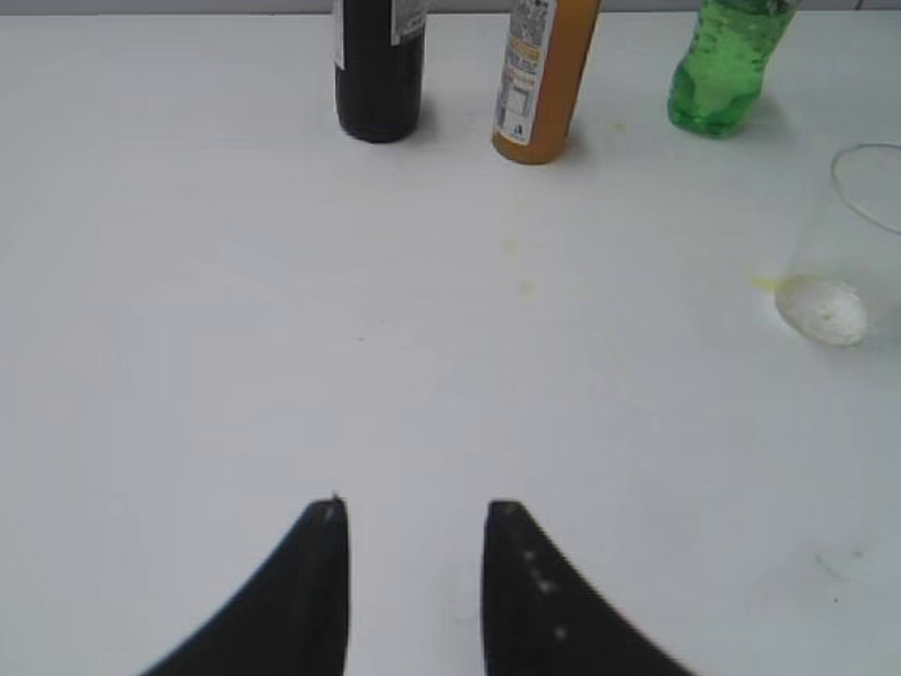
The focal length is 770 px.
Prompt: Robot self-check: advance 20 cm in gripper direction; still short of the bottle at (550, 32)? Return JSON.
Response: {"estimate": true}

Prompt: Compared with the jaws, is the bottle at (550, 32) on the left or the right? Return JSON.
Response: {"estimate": "right"}

